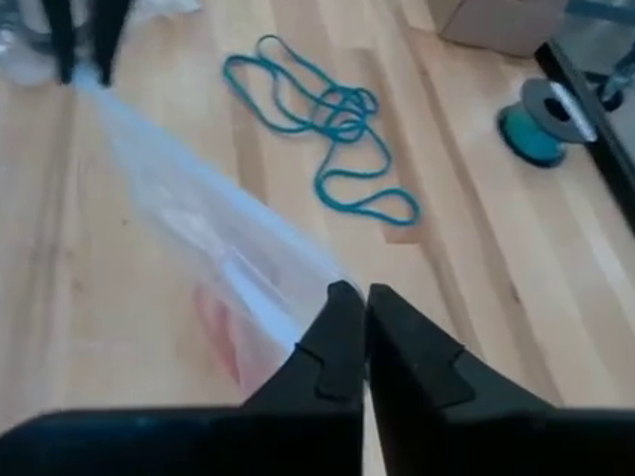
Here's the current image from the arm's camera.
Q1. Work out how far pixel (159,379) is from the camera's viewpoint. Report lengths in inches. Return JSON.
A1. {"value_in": 8.9}

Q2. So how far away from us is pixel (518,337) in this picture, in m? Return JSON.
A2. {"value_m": 0.301}

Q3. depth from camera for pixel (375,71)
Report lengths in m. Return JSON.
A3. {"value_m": 0.389}

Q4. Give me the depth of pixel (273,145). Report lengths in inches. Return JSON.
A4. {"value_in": 12.4}

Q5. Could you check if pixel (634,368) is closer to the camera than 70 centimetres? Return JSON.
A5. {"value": true}

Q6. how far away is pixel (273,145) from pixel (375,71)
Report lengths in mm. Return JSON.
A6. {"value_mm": 129}

